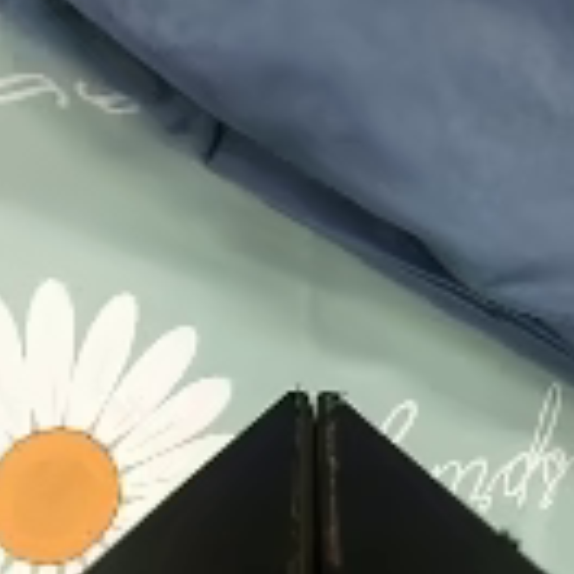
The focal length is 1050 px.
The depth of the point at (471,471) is 0.366m.
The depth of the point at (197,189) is 0.320m.
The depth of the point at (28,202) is 0.297m.
